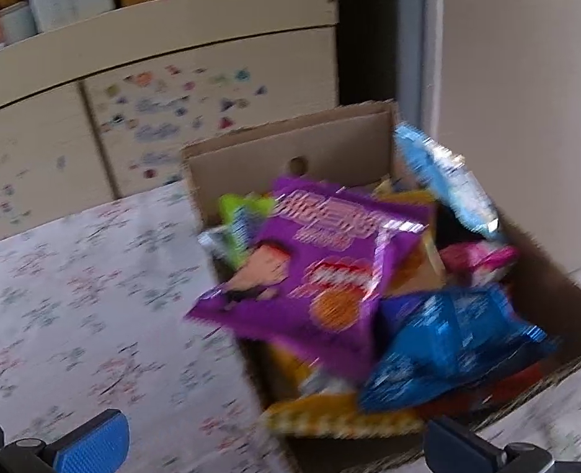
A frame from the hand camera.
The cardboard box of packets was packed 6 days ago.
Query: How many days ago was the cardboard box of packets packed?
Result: 6 days ago.
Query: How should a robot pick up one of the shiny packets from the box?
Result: Grip it gently by an edge or corner and lift slowly, so the contents aren't crushed and the packet doesn't tear.
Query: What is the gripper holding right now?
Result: Nothing.
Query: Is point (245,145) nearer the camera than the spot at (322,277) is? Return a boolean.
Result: False
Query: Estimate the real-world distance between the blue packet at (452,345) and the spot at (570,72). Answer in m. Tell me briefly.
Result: Just about 0.449 meters.
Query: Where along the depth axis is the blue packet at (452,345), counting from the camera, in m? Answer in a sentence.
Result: I'd estimate 0.185 meters.
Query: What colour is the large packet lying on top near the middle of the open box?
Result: The large packet on top is purple.
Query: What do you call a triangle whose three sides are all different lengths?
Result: A scalene triangle.
